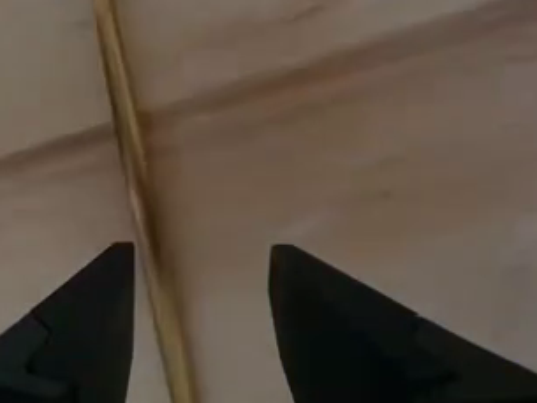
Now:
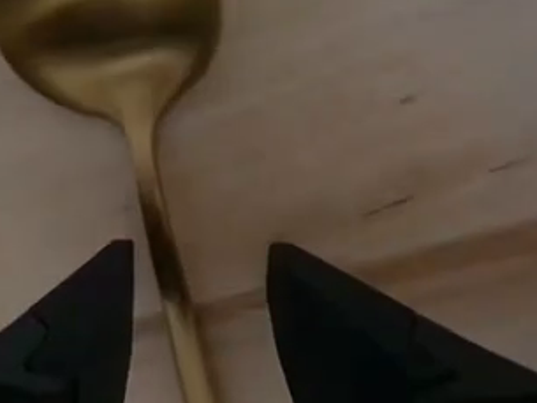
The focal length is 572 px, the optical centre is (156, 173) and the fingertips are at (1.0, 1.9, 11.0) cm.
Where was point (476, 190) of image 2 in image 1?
out of view
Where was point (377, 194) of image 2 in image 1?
[292, 5]
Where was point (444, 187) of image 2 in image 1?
out of view
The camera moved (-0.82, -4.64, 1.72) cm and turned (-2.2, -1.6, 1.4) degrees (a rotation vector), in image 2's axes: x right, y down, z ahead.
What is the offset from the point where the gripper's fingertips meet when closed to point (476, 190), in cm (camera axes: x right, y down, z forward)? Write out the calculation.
Same point in image 1: out of view, so can't triangulate
Depth by eye ~ 10.2 cm
Right of the camera = (x - centre x) * depth / focal length = (476 - 156) * 10.2 / 572 = 5.7 cm
Down from the camera = (y - centre y) * depth / focal length = (190 - 173) * 10.2 / 572 = 0.3 cm
From the fingertips = (right, down, depth) - fingertips = (5.7, 0.3, 10.2) - (1.0, 1.9, 11.0) = (4.7, -1.6, -0.8) cm
Between the fingers? maybe
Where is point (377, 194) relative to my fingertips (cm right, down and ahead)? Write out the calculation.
Same point in image 1: (292, 5)
Lens distortion: small
Without the rotation = (292, 5) rotated by (2.2, 1.6, -1.4) degrees = (306, -24)
Shift in y = -24 - 194 = -218 px
Pixels from centre = -24 - 173 = -197 px
Depth = (focal length * move down - pixels from centre * move ahead) / shift = (572 * (-4.64) - (-197) * 1.72) / (-218) = (-2654.08 - (-338.84)) / (-218) = -2315.24 / (-218) = 10.6 cm
Right of the camera = (x - centre x) * depth / focal length = (377 - 156) * 10.6 / 572 = 4.1 cm
Down from the camera = (y - centre y) * depth / focal length = (194 - 173) * 10.6 / 572 = 0.4 cm
From the fingertips = (right, down, depth) - fingertips = (4.1, 0.4, 10.6) - (1.0, 1.9, 11.0) = (3.1, -1.5, -0.4) cm
Between the fingers? maybe
